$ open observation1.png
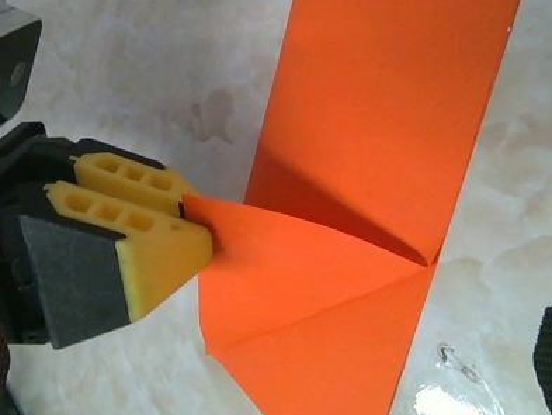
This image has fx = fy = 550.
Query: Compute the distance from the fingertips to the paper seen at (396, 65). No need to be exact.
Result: 5 in
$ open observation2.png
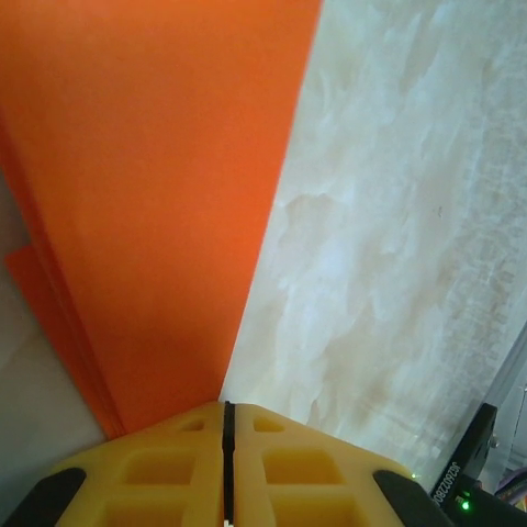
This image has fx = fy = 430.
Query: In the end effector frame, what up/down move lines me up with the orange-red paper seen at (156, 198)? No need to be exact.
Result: 2 in up
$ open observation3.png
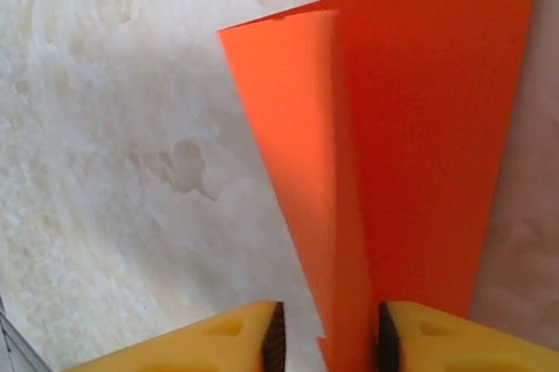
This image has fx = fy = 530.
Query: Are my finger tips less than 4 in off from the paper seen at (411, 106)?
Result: yes
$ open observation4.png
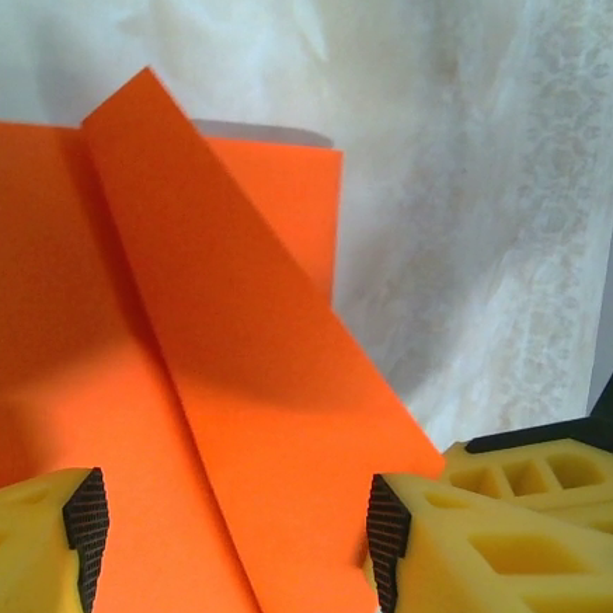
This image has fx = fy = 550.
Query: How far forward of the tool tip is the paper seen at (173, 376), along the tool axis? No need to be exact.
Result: 1 in
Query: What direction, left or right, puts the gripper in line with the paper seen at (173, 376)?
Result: left
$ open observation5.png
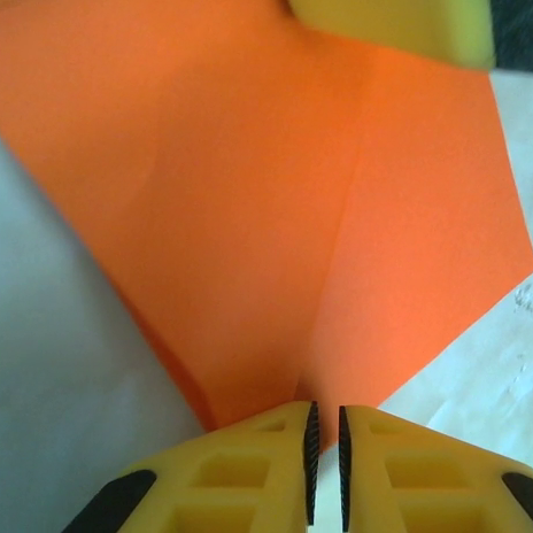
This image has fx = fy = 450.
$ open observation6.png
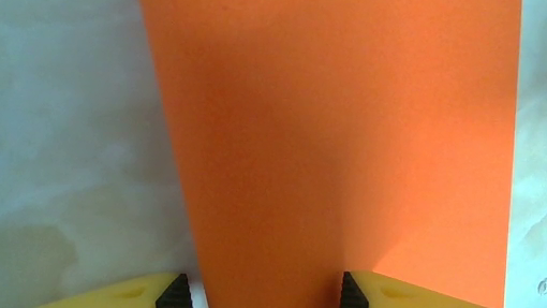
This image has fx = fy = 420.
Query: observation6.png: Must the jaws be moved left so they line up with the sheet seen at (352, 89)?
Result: no
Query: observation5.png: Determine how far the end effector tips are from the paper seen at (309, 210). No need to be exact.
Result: 2 in
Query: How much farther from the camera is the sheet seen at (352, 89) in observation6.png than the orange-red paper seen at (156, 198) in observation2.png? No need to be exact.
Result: 1 in
